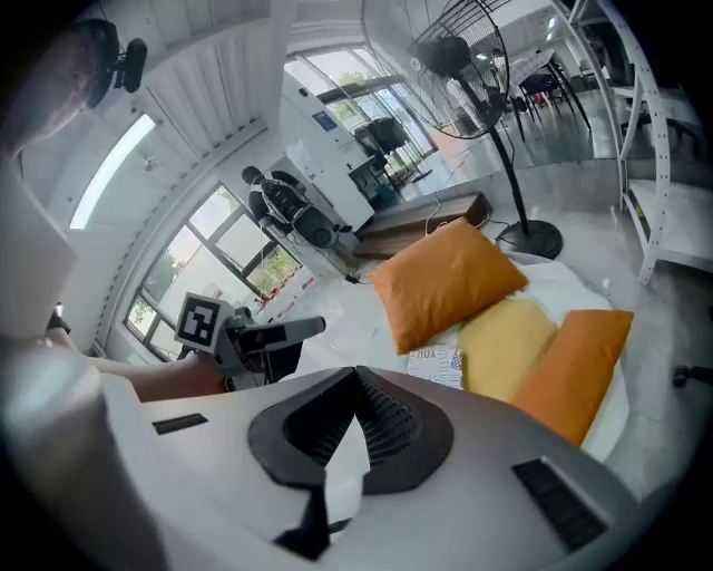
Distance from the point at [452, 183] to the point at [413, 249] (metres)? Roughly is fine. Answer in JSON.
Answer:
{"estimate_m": 1.2}
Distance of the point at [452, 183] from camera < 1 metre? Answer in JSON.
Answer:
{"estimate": false}
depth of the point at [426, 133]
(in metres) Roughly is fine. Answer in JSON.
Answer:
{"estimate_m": 3.9}
